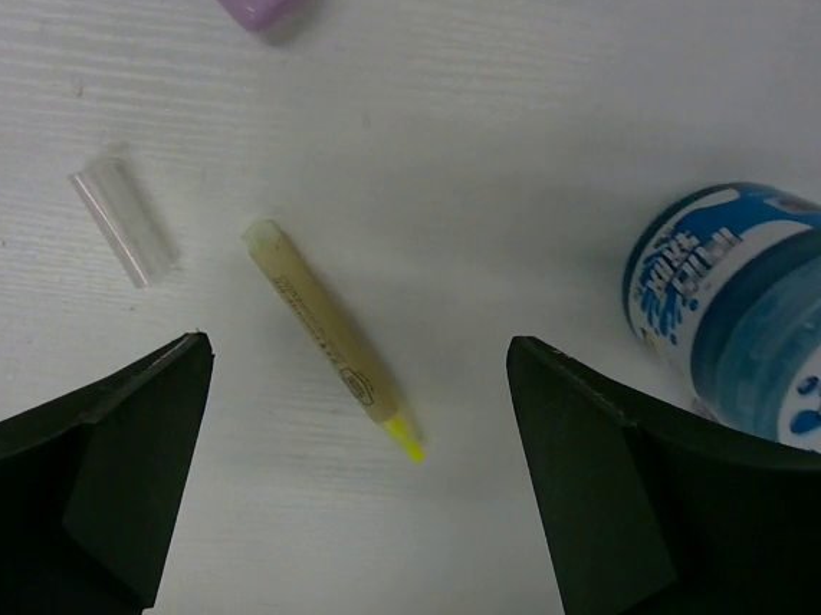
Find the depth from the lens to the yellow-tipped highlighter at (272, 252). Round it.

Close to 0.17 m.

